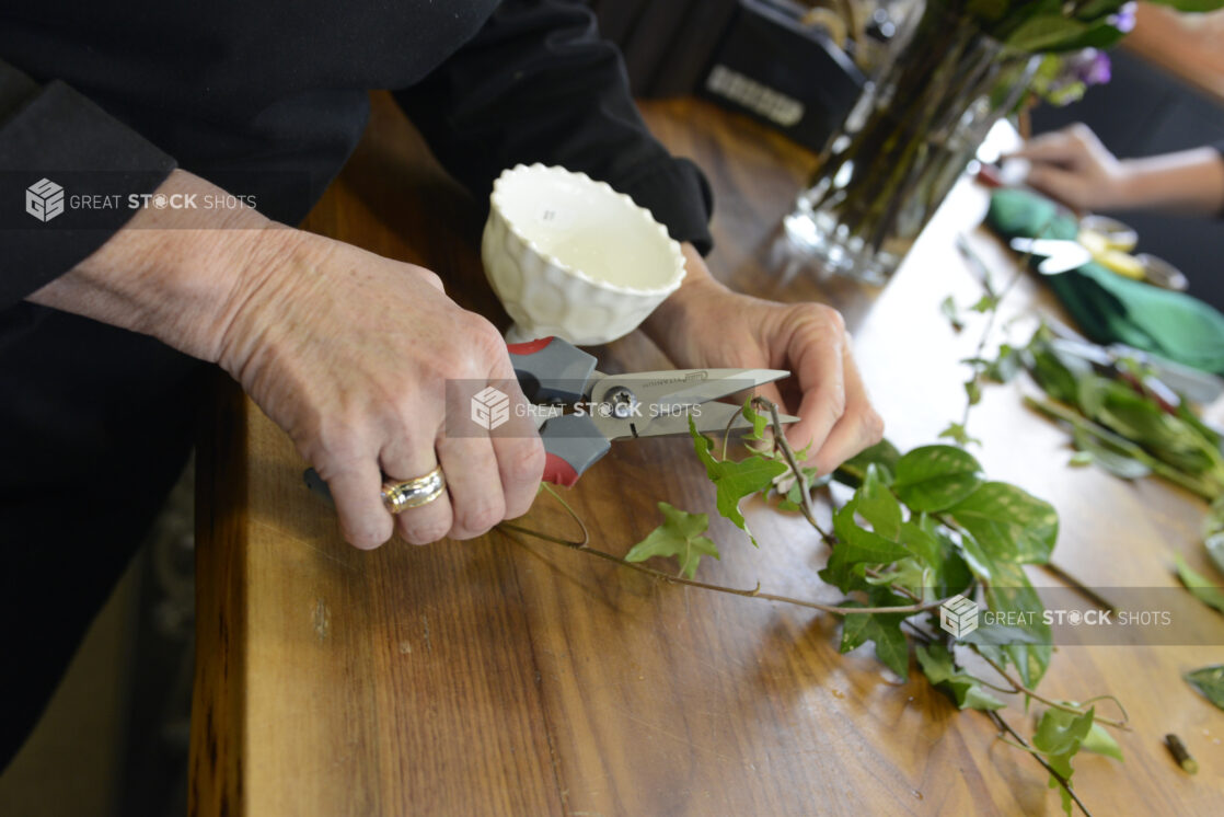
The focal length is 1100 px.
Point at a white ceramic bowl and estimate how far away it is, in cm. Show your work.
Location: (574, 257)
Endpoints: (488, 214), (662, 299)
Size in the image = sqrt((662 - 488)**2 + (299 - 214)**2) = 194 px
Real size ~ 8.1 cm
Distance from the camera = focal length * real size / size in the image = 1100 * 8.1 / 194 = 45.9 cm
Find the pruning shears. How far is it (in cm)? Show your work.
Location: (615, 403)
Endpoints: (308, 469), (788, 374)
Size in the image = sqrt((788 - 308)**2 + (469 - 374)**2) = 489 px
Real size ~ 18.5 cm
Distance from the camera = focal length * real size / size in the image = 1100 * 18.5 / 489 = 41.6 cm
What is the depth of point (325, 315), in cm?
36.4
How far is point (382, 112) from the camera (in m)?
0.611
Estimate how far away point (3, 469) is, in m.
0.446
